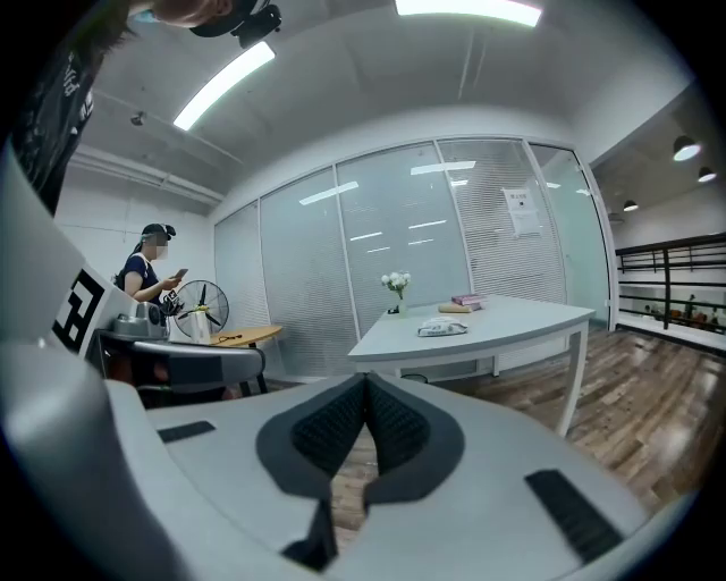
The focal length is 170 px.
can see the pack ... yes
